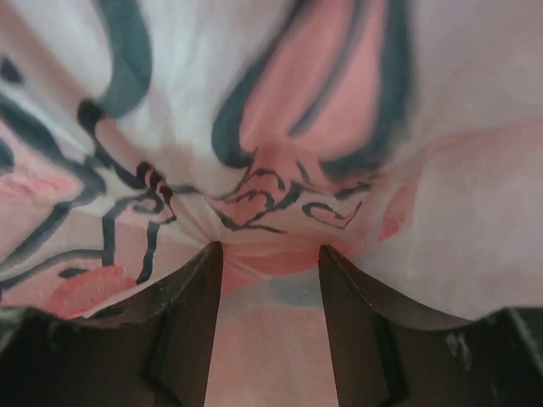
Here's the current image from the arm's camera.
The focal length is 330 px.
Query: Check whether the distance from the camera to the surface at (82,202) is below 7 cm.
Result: no
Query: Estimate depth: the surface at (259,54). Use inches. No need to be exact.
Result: Close to 5 in.
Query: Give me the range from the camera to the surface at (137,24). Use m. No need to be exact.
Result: Estimated at 0.11 m.
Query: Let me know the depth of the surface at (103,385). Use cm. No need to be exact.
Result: The depth is 5 cm.
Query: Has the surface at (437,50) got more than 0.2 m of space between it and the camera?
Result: no
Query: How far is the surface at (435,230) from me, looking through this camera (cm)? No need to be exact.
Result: I'd estimate 14 cm.
